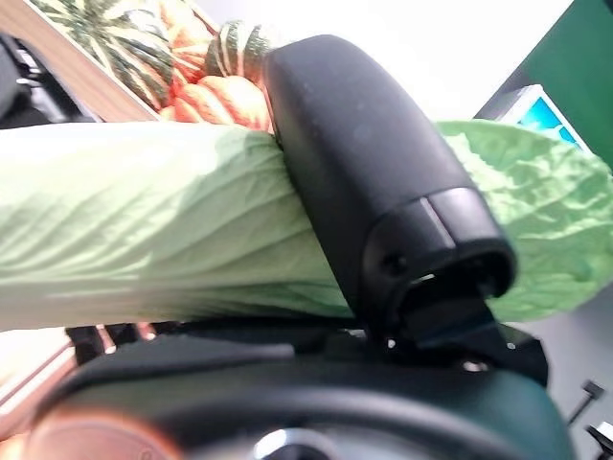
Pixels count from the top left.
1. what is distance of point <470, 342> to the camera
55 mm.
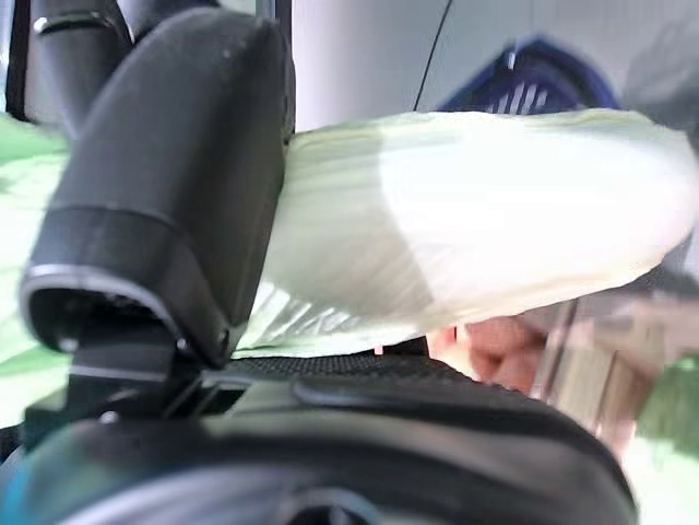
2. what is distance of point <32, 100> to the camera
278 mm.
